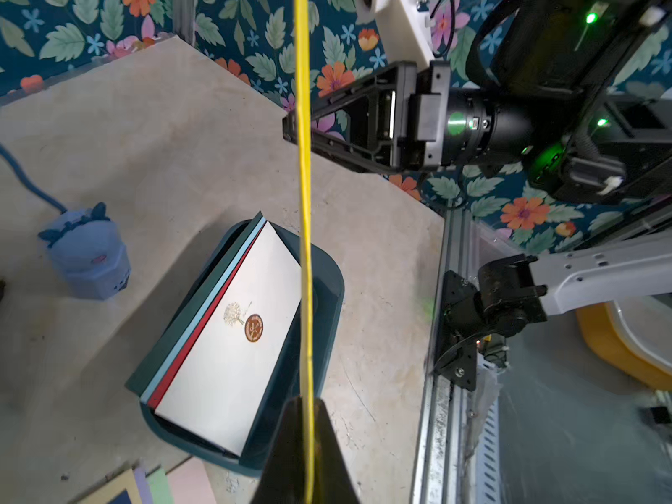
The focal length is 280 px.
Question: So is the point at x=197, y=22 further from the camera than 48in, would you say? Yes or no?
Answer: no

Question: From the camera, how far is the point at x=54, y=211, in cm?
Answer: 31.7

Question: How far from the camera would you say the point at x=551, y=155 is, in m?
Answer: 0.230

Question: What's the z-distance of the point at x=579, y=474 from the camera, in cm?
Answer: 47.7

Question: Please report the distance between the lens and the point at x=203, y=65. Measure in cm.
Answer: 60.4

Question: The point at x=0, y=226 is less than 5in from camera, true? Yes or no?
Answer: no

